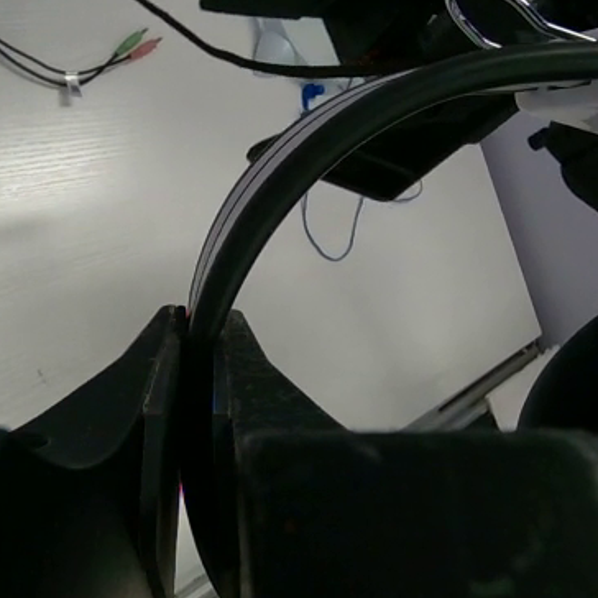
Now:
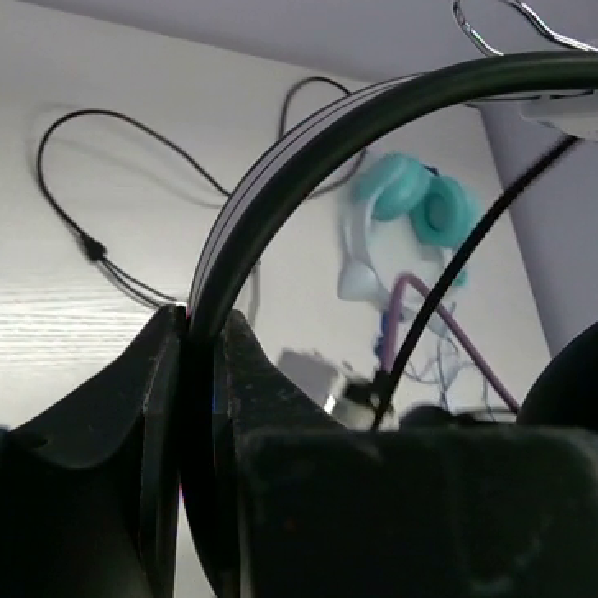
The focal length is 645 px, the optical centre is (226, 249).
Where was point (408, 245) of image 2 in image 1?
hidden
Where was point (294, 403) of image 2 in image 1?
on the gripper
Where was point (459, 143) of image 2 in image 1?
out of view
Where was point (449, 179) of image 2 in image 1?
out of view
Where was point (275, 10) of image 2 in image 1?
out of view
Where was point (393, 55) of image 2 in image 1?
out of view
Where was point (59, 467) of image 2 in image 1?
on the gripper
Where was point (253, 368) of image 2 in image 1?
on the gripper
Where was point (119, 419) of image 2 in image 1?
on the gripper
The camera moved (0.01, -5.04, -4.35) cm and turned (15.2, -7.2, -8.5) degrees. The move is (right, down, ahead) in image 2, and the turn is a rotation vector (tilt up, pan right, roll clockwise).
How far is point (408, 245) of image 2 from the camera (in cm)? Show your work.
In image 1: hidden, so can't triangulate
Depth ≈ 79.7 cm
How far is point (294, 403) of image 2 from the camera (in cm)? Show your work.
In image 1: it moves with the camera, so can't triangulate
Depth ≈ 8.9 cm
